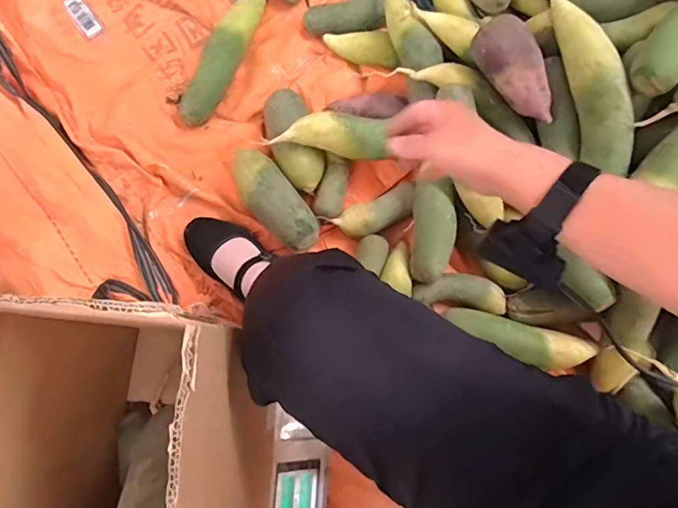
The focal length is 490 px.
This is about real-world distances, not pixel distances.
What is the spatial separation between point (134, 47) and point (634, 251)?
838mm

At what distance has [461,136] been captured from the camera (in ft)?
1.384

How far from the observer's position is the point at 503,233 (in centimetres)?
42.6

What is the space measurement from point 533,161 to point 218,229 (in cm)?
50.8

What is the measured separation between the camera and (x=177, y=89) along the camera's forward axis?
0.832 meters

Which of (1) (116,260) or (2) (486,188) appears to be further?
(1) (116,260)

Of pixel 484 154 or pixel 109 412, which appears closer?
pixel 484 154

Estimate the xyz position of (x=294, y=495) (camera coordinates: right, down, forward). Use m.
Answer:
(-0.061, 0.320, 0.640)

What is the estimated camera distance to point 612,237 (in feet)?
1.222

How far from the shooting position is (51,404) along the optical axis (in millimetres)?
437

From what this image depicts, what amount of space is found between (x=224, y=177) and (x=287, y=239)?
17.3 cm

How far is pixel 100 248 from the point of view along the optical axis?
75.3cm

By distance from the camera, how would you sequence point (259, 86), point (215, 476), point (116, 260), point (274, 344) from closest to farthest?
point (215, 476)
point (274, 344)
point (116, 260)
point (259, 86)

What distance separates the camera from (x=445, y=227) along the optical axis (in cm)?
70.7

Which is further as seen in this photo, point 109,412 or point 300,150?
point 300,150

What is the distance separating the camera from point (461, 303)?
75.5cm

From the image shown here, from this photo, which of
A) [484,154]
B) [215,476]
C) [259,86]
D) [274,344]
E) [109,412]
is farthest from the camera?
[259,86]

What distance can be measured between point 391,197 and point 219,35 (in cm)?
39.8

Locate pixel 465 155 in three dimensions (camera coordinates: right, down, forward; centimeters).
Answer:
(10.6, -8.4, 42.8)

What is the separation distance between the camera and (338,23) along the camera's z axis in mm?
846

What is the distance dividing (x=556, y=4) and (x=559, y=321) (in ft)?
1.443

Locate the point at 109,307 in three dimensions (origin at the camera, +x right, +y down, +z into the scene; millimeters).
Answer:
(-132, 31, 270)

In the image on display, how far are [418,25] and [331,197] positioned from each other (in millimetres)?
291
